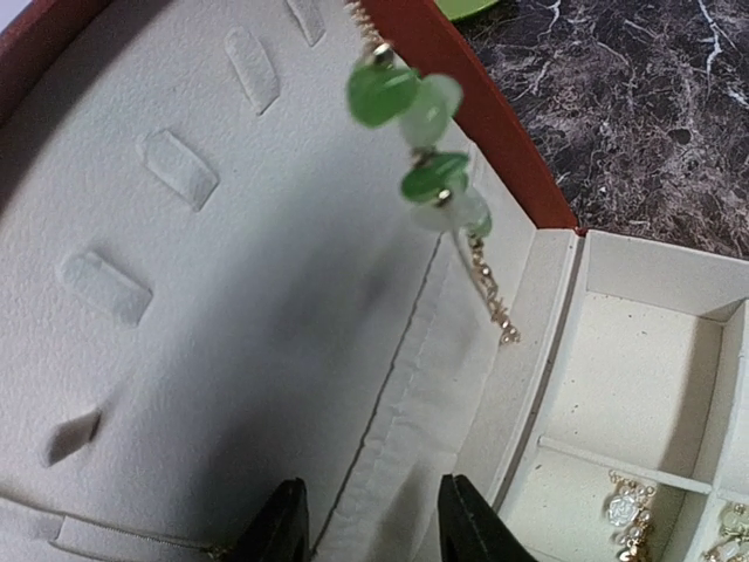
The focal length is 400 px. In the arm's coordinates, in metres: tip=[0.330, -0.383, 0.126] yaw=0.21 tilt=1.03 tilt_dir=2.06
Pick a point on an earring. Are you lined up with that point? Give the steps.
Earring: at (627, 509)
Going straight down, the gripper lands at: (411, 495)
Offset right in the picture ~ 0.077 m
Offset up in the picture ~ -0.021 m
Picture right, in the arm's axes = (cos(yaw), sin(yaw)) = (cos(0.21), sin(0.21)) = (0.978, 0.208)
Picture up, in the arm's axes = (-sin(yaw), cos(yaw)) = (-0.208, 0.978)
Move = offset right * picture right + offset up * picture up = 0.077 * (0.978, 0.208) + (-0.021) * (-0.208, 0.978) = (0.080, -0.005) m
New position = tip + move = (0.330, -0.383) + (0.080, -0.005) = (0.410, -0.388) m
Distance to move = sqrt(0.080**2 + (-0.005)**2) = 0.080 m
Lined up (within 0.02 m)? 0.080 >= 0.02, so no
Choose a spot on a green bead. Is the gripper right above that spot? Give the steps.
Green bead: at (380, 90)
Going straight down, the gripper lands at: (411, 495)
Offset right in the picture ~ 0.025 m, after correcting for the viewing angle (in raw pixels, the point is left of the landing spot)
Offset up in the picture ~ 0.089 m
Picture right, in the arm's axes = (cos(yaw), sin(yaw)) = (cos(0.21), sin(0.21)) = (0.978, 0.208)
Picture up, in the arm's axes = (-sin(yaw), cos(yaw)) = (-0.208, 0.978)
Move = offset right * picture right + offset up * picture up = 0.025 * (0.978, 0.208) + 0.089 * (-0.208, 0.978) = (0.006, 0.092) m
New position = tip + move = (0.330, -0.383) + (0.006, 0.092) = (0.336, -0.291) m
Distance to move = sqrt(0.006**2 + 0.092**2) = 0.092 m
Lined up (within 0.02 m)? 0.092 >= 0.02, so no
